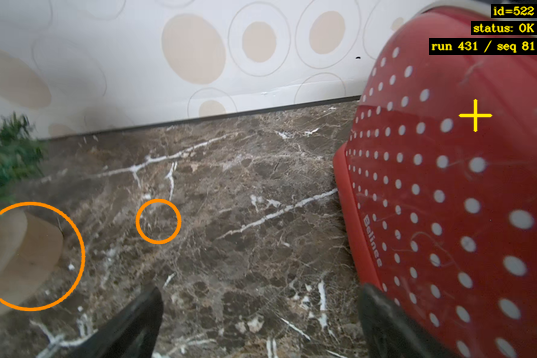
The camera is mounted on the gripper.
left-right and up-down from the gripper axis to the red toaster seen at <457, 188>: 94 millimeters to the right, then 41 millimeters up.
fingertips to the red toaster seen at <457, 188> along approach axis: 23 millimeters.
